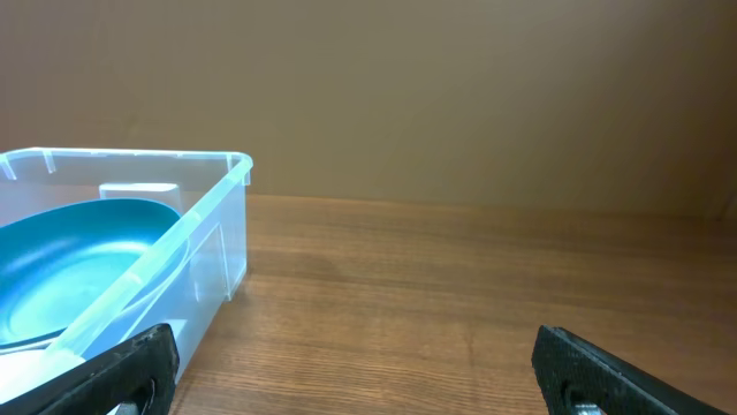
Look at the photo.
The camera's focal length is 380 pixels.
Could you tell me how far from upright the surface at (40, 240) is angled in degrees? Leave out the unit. 25
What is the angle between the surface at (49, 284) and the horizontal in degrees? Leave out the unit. 10
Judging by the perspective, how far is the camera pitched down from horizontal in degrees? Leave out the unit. 25
